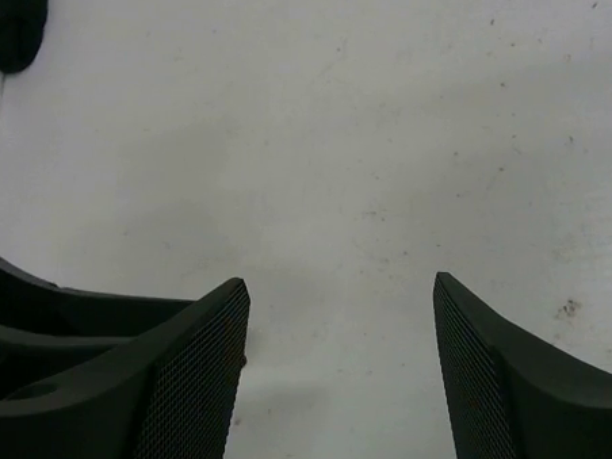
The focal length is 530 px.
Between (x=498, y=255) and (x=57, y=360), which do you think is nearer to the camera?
(x=57, y=360)

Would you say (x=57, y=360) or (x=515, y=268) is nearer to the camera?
(x=57, y=360)

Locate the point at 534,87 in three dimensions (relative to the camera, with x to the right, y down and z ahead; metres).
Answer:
(0.115, -0.072, 0.258)

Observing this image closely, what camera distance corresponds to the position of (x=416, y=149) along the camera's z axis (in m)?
0.291

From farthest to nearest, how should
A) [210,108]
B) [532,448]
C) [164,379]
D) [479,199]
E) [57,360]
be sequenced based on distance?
[210,108]
[479,199]
[57,360]
[164,379]
[532,448]

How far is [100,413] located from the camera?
0.230ft

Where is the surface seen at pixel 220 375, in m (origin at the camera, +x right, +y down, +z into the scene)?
(-0.019, 0.033, 0.123)

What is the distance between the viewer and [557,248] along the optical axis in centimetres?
23.3

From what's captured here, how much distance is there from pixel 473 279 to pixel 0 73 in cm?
62.7

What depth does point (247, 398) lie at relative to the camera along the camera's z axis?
12.62 inches

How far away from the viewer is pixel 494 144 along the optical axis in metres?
0.263

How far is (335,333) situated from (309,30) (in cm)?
20.7

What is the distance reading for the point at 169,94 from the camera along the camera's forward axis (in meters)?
0.445

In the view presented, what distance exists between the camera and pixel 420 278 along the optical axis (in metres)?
0.271

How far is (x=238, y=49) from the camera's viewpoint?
0.406m

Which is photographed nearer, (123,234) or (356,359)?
(356,359)

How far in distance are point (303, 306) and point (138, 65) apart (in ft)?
0.974

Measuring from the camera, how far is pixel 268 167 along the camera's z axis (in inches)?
14.01

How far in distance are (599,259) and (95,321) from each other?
239 mm

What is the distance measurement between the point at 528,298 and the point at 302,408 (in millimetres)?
137

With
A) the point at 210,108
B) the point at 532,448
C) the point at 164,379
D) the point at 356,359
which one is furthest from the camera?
the point at 210,108

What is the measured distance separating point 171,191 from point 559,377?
36.7cm

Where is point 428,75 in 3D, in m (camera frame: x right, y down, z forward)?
(0.070, -0.088, 0.298)
